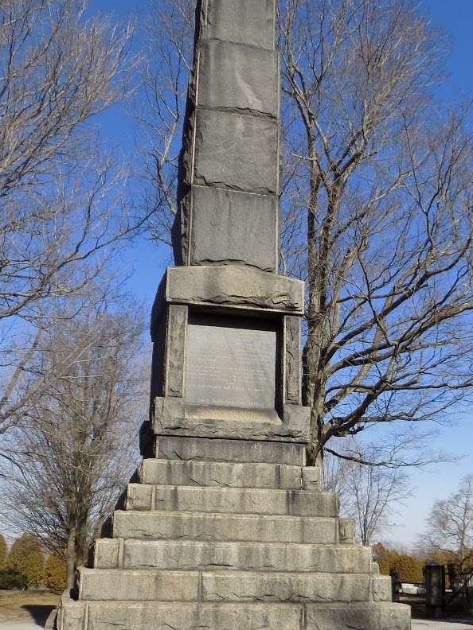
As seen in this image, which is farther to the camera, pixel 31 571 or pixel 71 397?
pixel 31 571

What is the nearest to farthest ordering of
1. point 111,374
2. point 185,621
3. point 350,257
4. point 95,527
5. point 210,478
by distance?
1. point 185,621
2. point 210,478
3. point 350,257
4. point 111,374
5. point 95,527

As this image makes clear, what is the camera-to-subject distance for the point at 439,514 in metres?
57.4

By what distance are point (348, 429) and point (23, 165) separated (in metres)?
8.75

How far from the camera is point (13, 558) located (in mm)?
32680

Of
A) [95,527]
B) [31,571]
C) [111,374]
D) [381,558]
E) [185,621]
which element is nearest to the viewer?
[185,621]

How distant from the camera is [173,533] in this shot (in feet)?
18.6

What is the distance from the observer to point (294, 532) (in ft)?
19.2

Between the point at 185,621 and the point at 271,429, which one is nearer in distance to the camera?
the point at 185,621

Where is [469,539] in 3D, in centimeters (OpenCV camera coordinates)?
(1879, 1815, 5444)

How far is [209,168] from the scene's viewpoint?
7592 mm

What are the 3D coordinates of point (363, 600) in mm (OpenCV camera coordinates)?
(1042, 2350, 5524)

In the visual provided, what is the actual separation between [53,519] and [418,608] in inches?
497

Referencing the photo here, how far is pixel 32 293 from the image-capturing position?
1256 centimetres

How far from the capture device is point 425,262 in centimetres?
1472

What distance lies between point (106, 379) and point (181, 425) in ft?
48.0

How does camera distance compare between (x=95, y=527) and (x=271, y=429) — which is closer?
(x=271, y=429)

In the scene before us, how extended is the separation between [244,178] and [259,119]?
2.50ft

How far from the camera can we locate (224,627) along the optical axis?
513cm

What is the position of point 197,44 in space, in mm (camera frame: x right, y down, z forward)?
(-435, -3076, 8213)

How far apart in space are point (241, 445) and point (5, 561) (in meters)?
30.5

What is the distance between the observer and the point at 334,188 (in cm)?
1587

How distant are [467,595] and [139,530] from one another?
49.5 ft
